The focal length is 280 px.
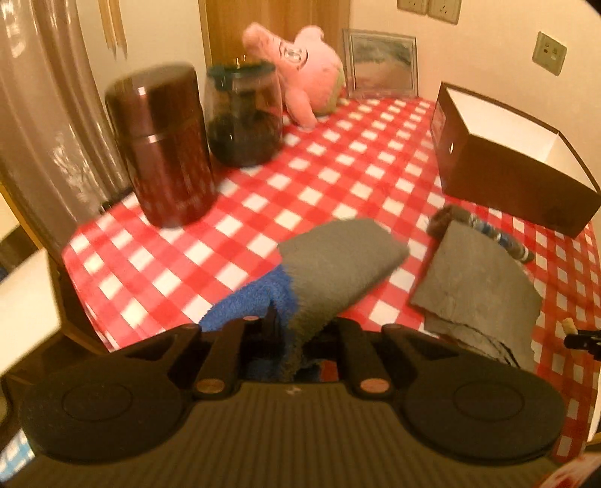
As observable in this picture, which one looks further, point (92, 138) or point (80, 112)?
point (92, 138)

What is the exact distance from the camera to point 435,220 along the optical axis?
33.9 centimetres

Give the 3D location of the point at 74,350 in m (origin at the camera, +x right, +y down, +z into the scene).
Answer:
(-0.938, 0.480, 0.857)

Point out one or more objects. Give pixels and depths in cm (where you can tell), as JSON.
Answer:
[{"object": "red checked tablecloth", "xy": [319, 180], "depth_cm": 41.5}, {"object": "glass jar", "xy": [244, 116]}, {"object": "brown canister", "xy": [165, 146], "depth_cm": 27.1}, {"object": "pink plush toy", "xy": [304, 64], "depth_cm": 43.5}]

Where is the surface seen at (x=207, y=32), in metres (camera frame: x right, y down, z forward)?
(-0.137, -0.332, 0.346)

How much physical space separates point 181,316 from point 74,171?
112.3 centimetres

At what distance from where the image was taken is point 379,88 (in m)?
0.60

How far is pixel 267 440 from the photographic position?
0.142ft

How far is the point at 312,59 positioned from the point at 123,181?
1.15 meters

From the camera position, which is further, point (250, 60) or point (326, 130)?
point (326, 130)

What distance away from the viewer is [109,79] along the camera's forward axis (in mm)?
661

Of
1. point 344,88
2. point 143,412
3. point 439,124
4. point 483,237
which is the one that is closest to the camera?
point 143,412

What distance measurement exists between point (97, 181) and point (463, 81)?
57.03 inches

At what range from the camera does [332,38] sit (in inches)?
23.88

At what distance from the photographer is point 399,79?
0.59 m

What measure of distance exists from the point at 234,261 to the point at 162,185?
0.13 m

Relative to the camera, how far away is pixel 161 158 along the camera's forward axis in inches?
10.94

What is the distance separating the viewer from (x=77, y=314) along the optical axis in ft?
3.00
